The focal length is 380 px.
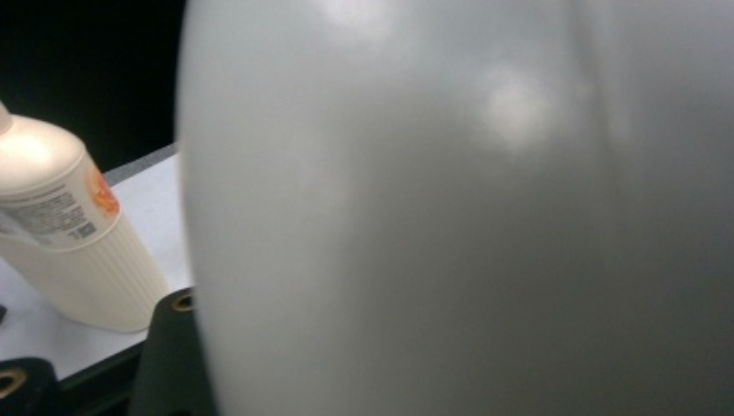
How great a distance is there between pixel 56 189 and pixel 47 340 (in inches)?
7.03

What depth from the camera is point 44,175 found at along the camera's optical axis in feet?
0.686

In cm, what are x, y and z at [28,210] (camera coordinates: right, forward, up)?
(-19.3, 21.3, -0.2)

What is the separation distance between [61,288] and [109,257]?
5.7 cm

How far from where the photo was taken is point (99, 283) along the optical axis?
26.9 cm

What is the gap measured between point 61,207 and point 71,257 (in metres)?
0.044

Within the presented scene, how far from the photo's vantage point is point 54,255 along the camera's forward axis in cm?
24.1

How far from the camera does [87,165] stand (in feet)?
0.755

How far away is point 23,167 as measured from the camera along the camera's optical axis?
206 millimetres

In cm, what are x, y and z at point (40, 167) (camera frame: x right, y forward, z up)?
(-18.2, 20.9, 2.3)

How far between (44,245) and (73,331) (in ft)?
0.413

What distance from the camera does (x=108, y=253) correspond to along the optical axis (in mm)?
258

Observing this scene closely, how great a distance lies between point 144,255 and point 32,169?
0.355 feet

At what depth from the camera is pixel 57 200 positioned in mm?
216

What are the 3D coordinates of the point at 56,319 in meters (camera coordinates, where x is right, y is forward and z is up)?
(-0.269, 0.324, -0.097)

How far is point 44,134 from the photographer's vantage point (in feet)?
0.718

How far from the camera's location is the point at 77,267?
9.94 inches
